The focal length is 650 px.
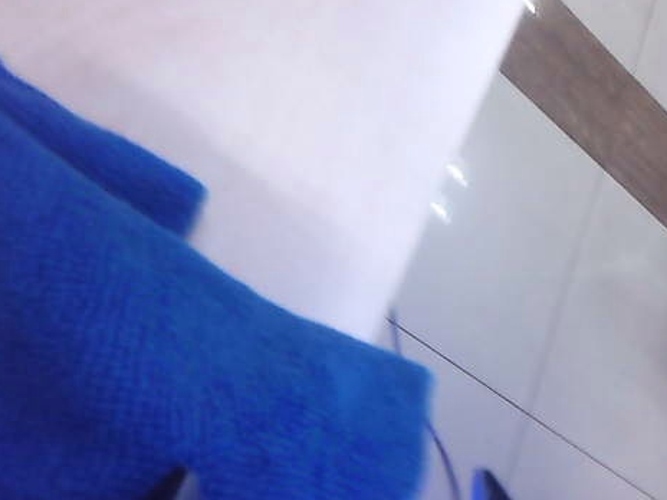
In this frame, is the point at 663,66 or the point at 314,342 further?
the point at 663,66

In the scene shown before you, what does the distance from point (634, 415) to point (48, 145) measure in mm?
1424

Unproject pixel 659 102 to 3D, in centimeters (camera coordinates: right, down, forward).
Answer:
(82.6, -37.4, 157.9)

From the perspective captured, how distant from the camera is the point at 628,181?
1461 mm

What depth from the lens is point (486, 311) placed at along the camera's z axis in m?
1.192

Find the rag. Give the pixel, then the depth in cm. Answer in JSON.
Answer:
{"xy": [98, 359], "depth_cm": 11.7}

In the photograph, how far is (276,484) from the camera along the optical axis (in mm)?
125

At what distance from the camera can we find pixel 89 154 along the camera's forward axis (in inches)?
6.04

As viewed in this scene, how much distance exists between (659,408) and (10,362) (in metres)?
1.506

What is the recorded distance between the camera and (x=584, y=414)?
126.6 cm

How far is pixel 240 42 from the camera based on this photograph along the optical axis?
7.78 inches

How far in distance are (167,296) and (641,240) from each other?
1510 mm

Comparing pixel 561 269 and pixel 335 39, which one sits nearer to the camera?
pixel 335 39

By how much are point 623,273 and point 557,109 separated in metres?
0.390

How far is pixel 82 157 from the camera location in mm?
152

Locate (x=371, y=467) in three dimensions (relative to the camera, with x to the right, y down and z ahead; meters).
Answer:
(0.008, 0.044, 0.135)

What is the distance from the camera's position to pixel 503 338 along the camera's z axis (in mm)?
1202

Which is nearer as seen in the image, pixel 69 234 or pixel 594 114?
pixel 69 234
